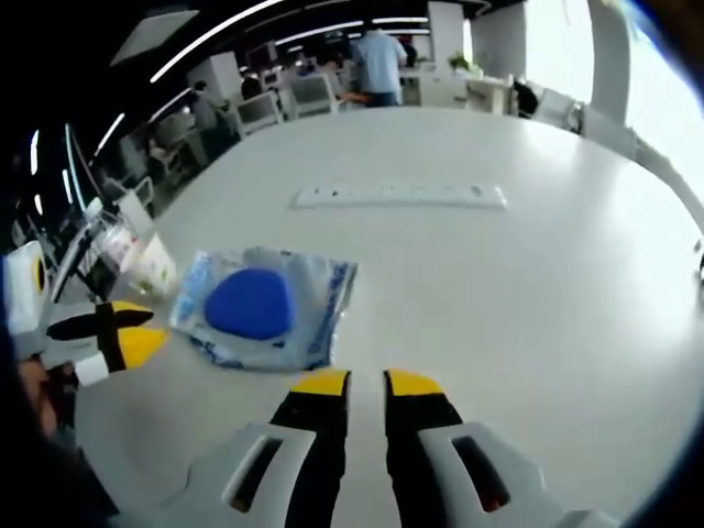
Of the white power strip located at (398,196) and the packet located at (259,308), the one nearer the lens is the packet.
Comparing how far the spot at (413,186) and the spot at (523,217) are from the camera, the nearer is the spot at (523,217).
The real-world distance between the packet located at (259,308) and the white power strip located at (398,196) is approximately 22cm.
